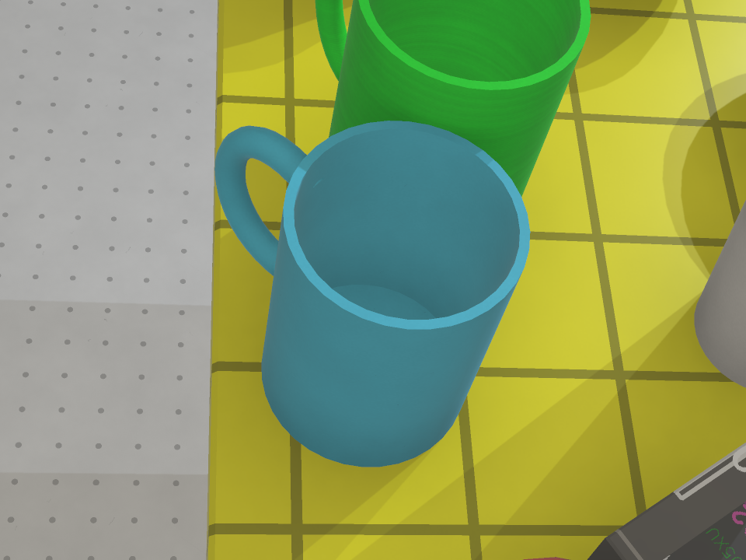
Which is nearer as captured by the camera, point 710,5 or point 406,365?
point 406,365

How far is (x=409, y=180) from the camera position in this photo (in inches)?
15.88

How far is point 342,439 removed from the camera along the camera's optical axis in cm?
41.1

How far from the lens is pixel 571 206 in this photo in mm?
493

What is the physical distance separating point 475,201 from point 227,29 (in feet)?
0.549

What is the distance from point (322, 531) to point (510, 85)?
151mm

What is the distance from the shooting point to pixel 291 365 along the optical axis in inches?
15.51

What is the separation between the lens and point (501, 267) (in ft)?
1.276

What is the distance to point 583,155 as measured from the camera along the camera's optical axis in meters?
0.506

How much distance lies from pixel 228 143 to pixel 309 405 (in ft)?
0.277

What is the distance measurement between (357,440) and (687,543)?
105 mm

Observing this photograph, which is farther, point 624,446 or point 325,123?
point 325,123

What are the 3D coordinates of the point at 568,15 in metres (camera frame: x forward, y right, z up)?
(0.403, 0.060, 0.082)

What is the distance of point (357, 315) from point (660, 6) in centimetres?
27.3

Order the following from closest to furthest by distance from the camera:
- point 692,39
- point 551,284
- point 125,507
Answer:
point 551,284, point 692,39, point 125,507

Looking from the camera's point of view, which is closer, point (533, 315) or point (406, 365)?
point (406, 365)

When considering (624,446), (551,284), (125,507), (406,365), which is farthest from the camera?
(125,507)

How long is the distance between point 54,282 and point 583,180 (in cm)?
90.5

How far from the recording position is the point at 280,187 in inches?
18.85

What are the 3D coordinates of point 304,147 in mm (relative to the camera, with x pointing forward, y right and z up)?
(490, -26, 50)

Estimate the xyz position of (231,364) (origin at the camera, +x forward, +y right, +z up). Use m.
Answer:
(0.439, -0.047, -0.028)

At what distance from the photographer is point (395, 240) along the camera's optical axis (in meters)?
0.432

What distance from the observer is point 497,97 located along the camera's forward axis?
0.373 metres
